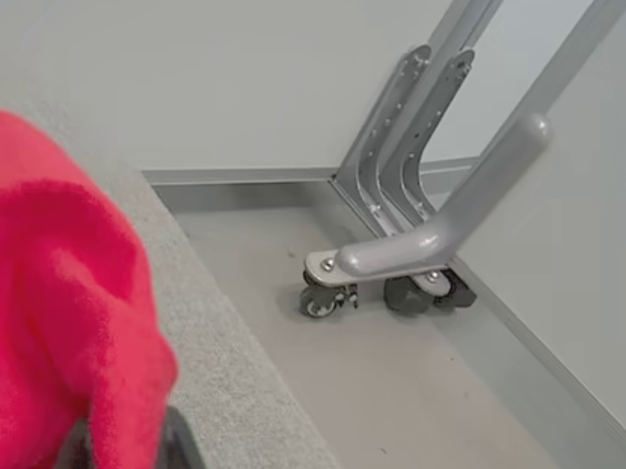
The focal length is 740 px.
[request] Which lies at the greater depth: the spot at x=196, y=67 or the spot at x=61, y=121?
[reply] The spot at x=196, y=67.
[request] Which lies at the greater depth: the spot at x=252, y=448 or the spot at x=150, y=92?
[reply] The spot at x=150, y=92.
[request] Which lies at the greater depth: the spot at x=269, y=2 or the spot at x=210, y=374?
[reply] The spot at x=269, y=2.
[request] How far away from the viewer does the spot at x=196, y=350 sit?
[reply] About 19.8cm.
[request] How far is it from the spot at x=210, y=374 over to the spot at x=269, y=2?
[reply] About 53.9cm.
